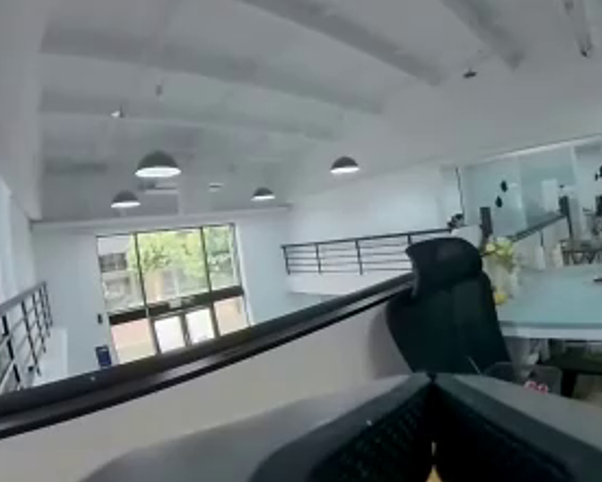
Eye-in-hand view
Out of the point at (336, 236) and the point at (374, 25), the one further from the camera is the point at (336, 236).
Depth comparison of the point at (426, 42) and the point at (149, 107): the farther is the point at (149, 107).
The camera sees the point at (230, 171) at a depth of 742 cm.
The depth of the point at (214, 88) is 512 cm.
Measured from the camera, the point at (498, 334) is 105 cm away.
